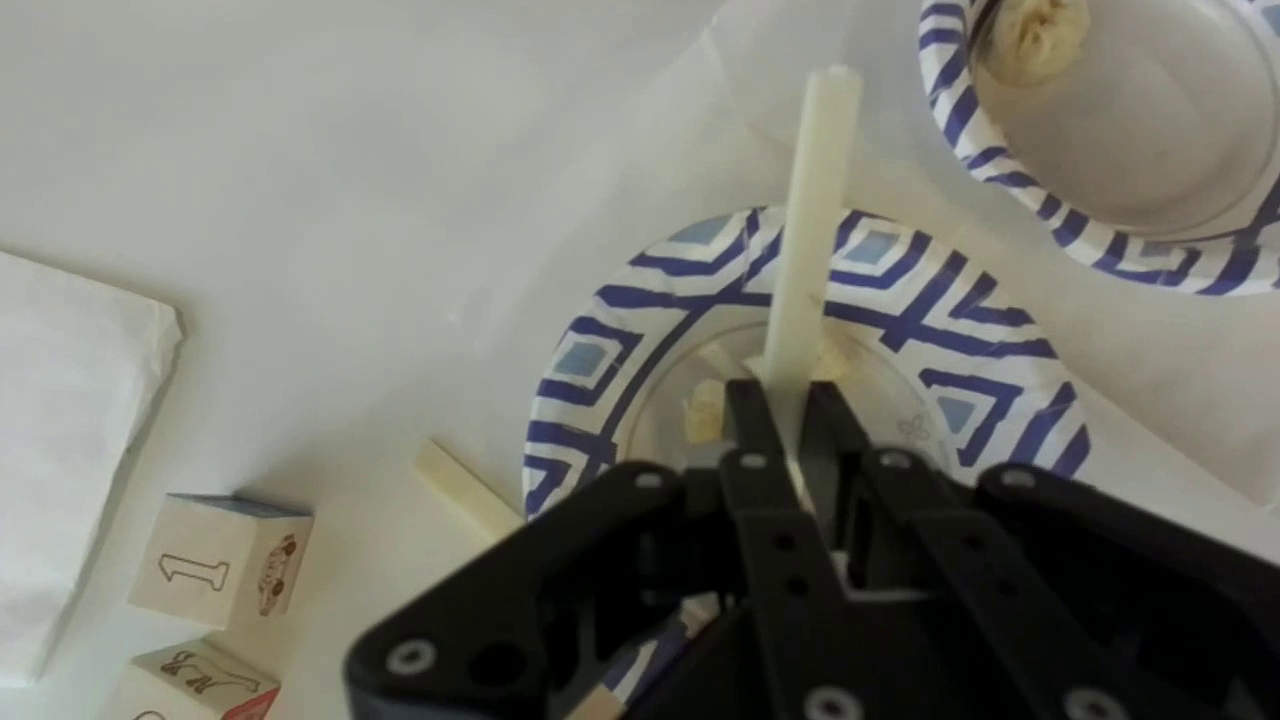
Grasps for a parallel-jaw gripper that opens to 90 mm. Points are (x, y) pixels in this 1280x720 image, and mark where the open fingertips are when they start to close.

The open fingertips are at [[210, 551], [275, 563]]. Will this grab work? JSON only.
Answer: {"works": false, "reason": "too_narrow"}

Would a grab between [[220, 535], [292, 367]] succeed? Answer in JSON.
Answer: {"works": false, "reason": "finger_hits_object"}

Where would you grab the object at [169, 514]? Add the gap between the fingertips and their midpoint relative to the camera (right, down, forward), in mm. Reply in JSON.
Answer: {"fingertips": [[144, 534], [339, 595]], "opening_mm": 64, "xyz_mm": [-122, 61, 221]}

